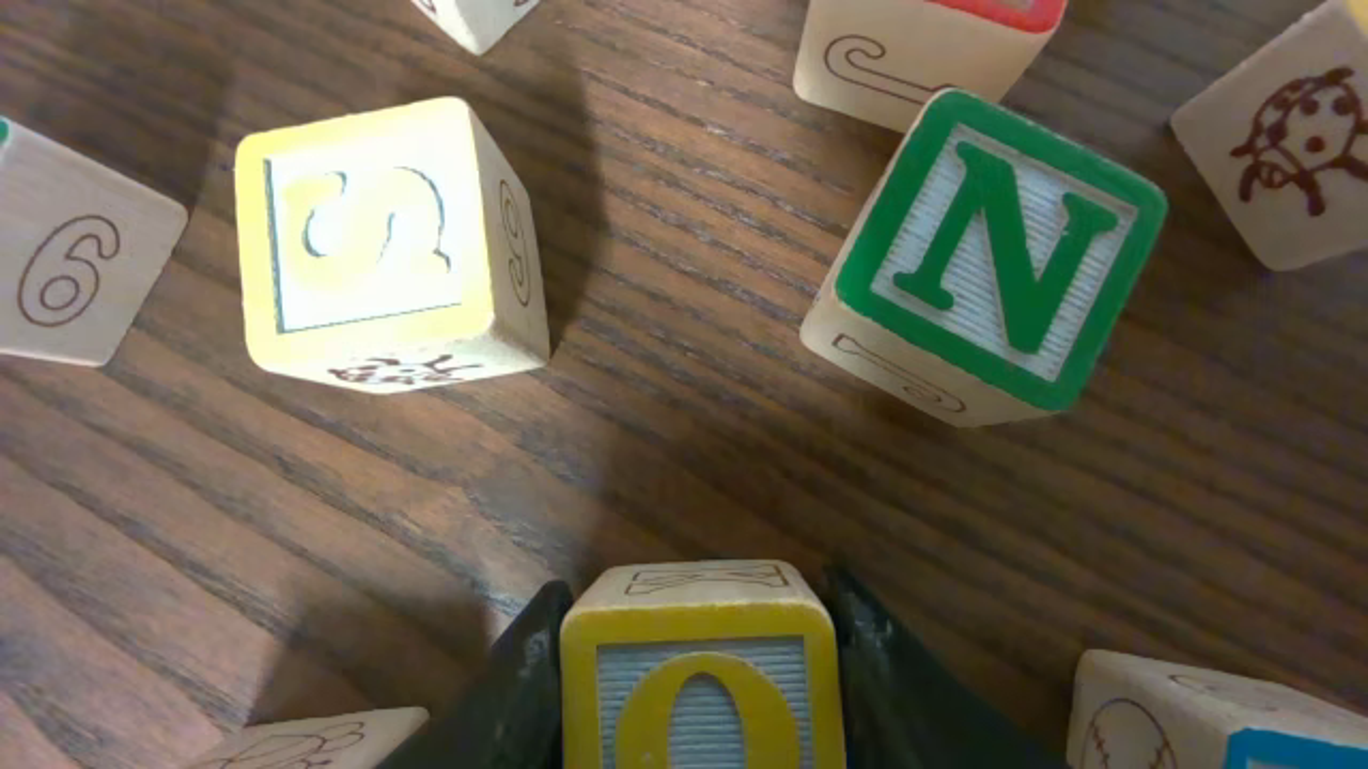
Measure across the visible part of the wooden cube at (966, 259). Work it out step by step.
Real size ≈ 3.0 cm
Opposite edges: (866, 207), (1108, 334)
Size in pixels = √((1108 − 866)² + (334 − 207)²) = 273 px
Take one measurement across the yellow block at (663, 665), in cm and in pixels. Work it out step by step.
Real size ≈ 2.9 cm
Opposite edges: (563, 665), (836, 665)
Size in pixels = 836 − 563 = 273 px
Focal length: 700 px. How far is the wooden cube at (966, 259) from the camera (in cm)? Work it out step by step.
Distance from the camera = focal length × real size ÷ size in pixels = 700 × 3.0 ÷ 273 = 7.7 cm
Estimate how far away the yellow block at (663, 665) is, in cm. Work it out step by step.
Distance from the camera = focal length × real size ÷ size in pixels = 700 × 2.9 ÷ 273 = 7.4 cm
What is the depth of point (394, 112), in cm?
8.3
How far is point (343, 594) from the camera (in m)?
0.106
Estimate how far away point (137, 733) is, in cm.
10.5
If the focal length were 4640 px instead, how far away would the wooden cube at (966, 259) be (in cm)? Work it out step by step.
Distance from the camera = focal length × real size ÷ size in pixels = 4640 × 3.0 ÷ 273 = 51.0 cm
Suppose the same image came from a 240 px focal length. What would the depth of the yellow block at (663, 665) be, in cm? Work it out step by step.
Distance from the camera = focal length × real size ÷ size in pixels = 240 × 2.9 ÷ 273 = 2.5 cm
